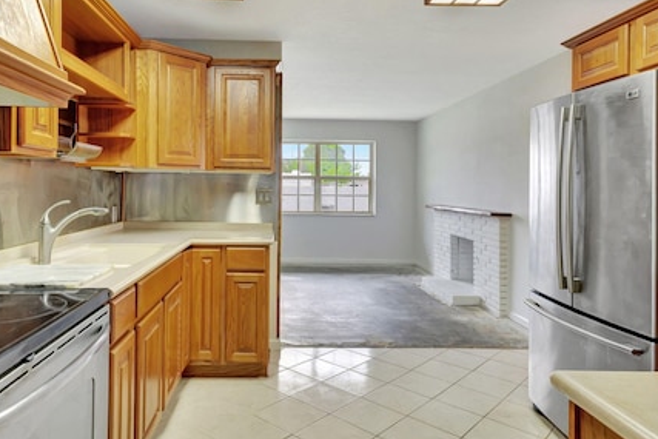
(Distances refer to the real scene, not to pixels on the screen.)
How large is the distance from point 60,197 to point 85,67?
0.86 metres

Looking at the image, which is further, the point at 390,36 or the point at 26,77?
the point at 390,36

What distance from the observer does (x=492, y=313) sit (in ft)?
16.8

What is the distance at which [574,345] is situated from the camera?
2523 millimetres

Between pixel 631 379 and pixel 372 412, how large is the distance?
198 centimetres

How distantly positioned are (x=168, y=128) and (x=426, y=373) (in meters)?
2.47

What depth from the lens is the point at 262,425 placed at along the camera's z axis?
8.30 ft

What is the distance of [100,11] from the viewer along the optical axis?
2.20 meters

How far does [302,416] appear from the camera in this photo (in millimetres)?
2652

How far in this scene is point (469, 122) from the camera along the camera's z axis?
19.3ft

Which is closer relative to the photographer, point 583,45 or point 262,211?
point 583,45

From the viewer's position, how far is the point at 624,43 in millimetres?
2377

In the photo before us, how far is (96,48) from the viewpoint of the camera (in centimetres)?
269

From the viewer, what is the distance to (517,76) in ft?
15.4

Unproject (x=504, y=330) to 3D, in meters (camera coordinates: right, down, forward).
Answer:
(1.62, 1.01, 4.53)

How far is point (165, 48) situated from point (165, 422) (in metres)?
2.32

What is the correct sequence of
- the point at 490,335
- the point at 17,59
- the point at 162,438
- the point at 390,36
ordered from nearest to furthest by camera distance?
the point at 17,59 → the point at 162,438 → the point at 390,36 → the point at 490,335

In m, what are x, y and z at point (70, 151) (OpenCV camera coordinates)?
(-1.27, -0.33, 2.11)

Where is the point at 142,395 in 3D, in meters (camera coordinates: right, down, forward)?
(-0.81, 0.75, 1.98)

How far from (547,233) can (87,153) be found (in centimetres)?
254

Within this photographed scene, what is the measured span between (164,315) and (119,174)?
5.34 ft

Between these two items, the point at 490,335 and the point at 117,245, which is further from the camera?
the point at 490,335

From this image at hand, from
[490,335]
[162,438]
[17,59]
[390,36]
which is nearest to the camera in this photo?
[17,59]
